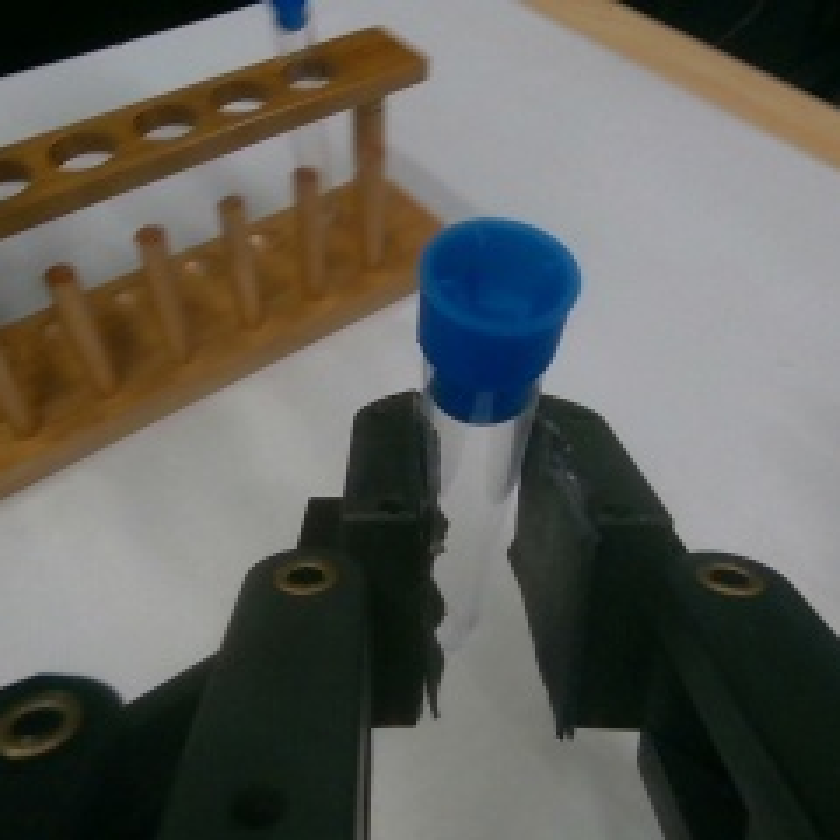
### how far away is the blue cap at (498, 271) from the camera in this shot
a: 0.4 inches
b: 0.8 inches
c: 1.4 inches
d: 2.6 inches
d

### To grasp the blue cap at (498, 271), what opening width is needed?
0.5 inches

### What's the span of the blue cap at (498, 271) along its longest direction?
a: 0.3 inches
b: 0.7 inches
c: 0.1 inches
d: 0.2 inches
b

### dist the blue cap at (498, 271) to the wooden rack at (50, 383)?
a: 2.2 inches
b: 10.1 inches
c: 4.7 inches
d: 1.0 inches
b

